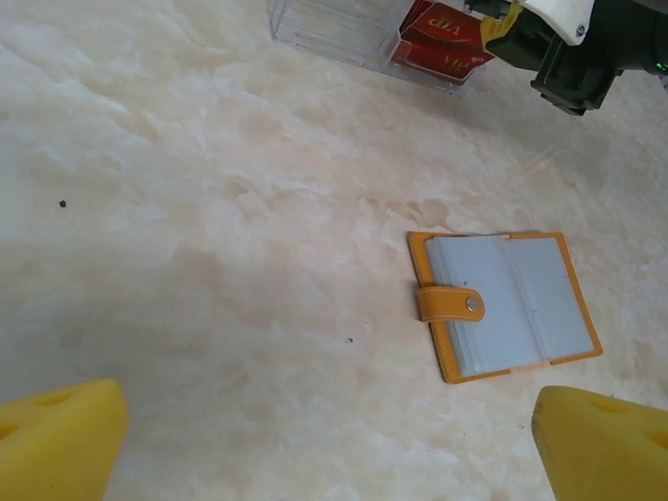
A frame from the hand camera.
the spot at pixel column 626, row 430 or the spot at pixel column 487, row 484 nearer to camera
Tell me briefly.
Answer: Looks like the spot at pixel column 626, row 430.
the spot at pixel column 561, row 16 or the spot at pixel column 428, row 328 nearer to camera
Tell me briefly.
Answer: Looks like the spot at pixel column 561, row 16.
the spot at pixel column 277, row 53 or the spot at pixel column 145, row 253 nearer to camera
Tell me briefly.
Answer: Looks like the spot at pixel column 145, row 253.
what is distance of the spot at pixel column 209, row 271 to the camera
Tell me briefly.
Answer: Somewhere near 21.5 cm.
What is the distance between the spot at pixel column 145, row 253 and the spot at pixel column 277, row 53, measured point to point? Tell me briefly.
Answer: Just about 18.5 cm.
